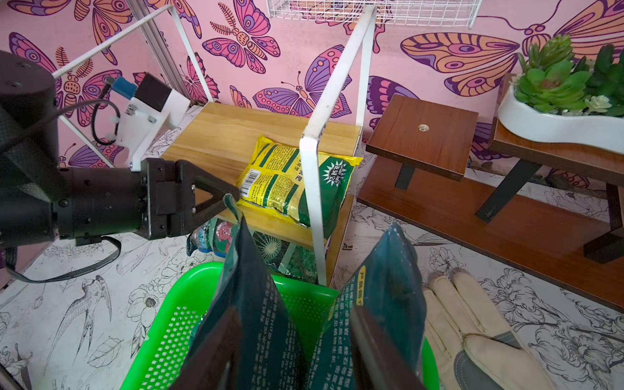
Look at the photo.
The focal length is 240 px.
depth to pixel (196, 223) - 21.6 cm
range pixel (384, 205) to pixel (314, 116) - 39.9 cm
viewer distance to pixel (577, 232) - 46.0 cm
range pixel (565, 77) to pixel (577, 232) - 34.3 cm
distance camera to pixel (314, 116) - 15.5 cm
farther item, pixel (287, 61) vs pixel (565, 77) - Pixel (287, 61)
